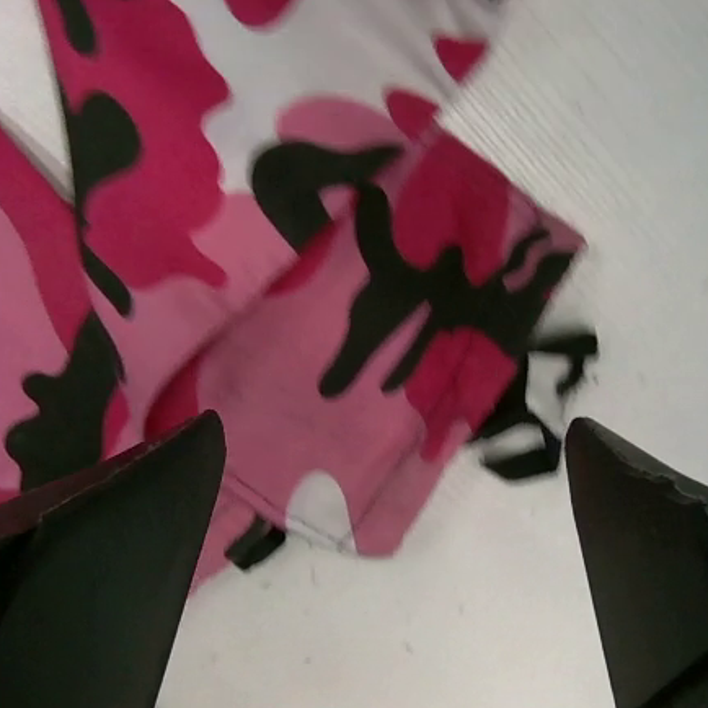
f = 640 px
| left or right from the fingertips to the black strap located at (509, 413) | right |
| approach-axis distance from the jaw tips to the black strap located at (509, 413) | 3.5 inches |
